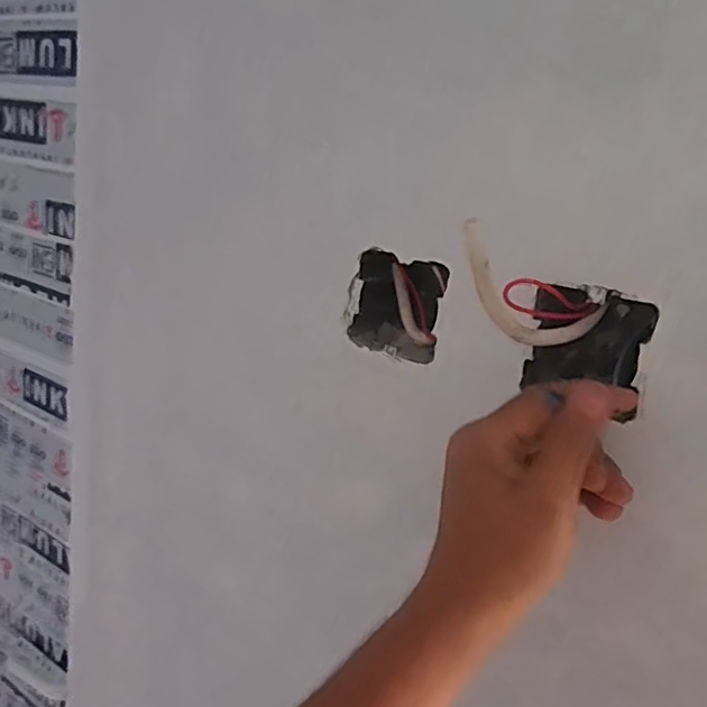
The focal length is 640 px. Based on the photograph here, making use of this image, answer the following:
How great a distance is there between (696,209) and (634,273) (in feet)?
0.13

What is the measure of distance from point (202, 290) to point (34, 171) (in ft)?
1.18

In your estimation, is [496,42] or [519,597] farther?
[496,42]

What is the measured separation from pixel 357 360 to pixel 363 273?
5.9cm

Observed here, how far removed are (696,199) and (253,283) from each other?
29.3 centimetres

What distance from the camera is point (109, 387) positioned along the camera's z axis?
598 millimetres

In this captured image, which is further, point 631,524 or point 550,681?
point 550,681

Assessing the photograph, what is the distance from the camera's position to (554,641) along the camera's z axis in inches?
15.01

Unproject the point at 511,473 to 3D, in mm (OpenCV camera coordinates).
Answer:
(74, 56, 304)

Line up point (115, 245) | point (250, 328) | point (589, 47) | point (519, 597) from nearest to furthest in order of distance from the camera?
point (519, 597) → point (589, 47) → point (250, 328) → point (115, 245)

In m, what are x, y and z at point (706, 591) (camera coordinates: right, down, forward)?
(0.180, 0.122, 0.329)

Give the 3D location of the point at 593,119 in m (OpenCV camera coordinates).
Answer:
(0.122, -0.120, 0.330)

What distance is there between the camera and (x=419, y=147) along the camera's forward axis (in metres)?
0.39

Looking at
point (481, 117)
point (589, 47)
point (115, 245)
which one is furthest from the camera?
point (115, 245)

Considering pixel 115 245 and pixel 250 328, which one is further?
pixel 115 245

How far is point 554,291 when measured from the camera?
0.36 m

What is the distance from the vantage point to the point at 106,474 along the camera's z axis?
0.61 m

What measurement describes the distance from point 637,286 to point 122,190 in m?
0.42

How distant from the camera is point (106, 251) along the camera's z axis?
581 mm

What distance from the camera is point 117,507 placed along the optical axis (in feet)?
1.98

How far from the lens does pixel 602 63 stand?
12.75 inches

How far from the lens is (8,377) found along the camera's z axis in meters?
0.82

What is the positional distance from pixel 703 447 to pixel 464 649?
0.15m
